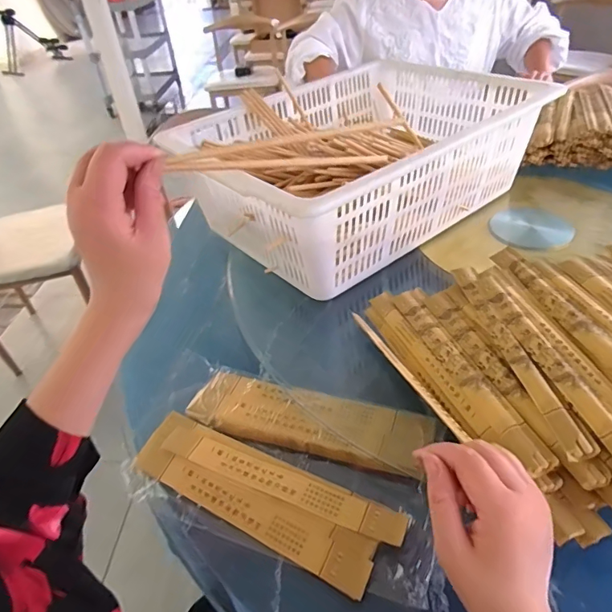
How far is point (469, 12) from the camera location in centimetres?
110.3

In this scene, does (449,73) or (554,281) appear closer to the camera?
(554,281)

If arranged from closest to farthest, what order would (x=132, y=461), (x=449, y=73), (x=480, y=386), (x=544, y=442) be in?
(x=544, y=442)
(x=480, y=386)
(x=132, y=461)
(x=449, y=73)

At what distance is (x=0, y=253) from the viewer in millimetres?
1478

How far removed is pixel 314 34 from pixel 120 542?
4.343ft

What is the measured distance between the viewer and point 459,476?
0.314m

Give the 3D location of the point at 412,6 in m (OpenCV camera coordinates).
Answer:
(0.256, -0.721, 1.100)

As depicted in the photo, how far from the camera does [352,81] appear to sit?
2.755 ft

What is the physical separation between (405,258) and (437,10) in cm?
79.0

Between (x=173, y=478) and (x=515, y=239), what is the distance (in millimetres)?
572

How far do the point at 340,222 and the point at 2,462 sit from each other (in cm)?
39.1

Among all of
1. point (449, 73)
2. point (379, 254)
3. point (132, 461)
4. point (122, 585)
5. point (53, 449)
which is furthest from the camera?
point (122, 585)

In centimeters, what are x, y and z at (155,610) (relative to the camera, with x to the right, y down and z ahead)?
(-34.4, 69.7, 104.8)

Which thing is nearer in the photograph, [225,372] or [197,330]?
[225,372]

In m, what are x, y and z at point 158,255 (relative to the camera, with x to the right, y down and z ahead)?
(-0.112, -0.039, 0.348)

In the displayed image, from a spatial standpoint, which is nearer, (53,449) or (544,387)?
(53,449)

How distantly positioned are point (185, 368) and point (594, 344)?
45.9cm

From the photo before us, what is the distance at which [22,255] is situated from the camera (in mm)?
1544

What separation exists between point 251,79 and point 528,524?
7.753 ft

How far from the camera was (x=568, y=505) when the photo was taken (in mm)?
374

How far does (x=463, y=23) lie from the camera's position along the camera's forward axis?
1107 mm

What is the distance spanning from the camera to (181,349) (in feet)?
2.010

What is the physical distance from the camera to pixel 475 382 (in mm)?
445
